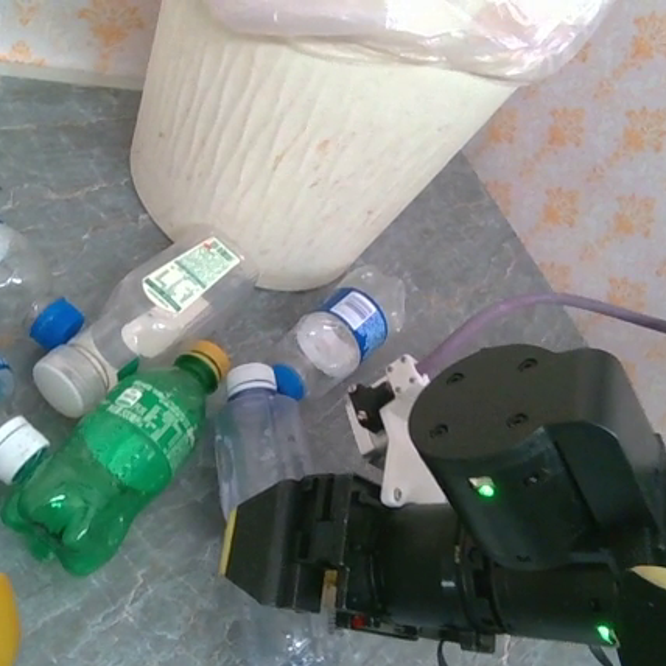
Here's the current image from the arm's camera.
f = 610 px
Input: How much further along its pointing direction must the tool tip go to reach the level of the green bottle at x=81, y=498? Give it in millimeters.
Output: About 174 millimeters.
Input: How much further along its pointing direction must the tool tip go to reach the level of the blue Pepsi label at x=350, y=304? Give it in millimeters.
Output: About 368 millimeters.
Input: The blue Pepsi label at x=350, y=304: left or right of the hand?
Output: Should be right.
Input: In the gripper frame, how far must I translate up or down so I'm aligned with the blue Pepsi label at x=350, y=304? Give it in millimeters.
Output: It's 80 millimeters down in the gripper's frame.
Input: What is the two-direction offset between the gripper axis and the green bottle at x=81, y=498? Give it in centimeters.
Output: The gripper should go 11.4 centimeters left and 11.4 centimeters down.
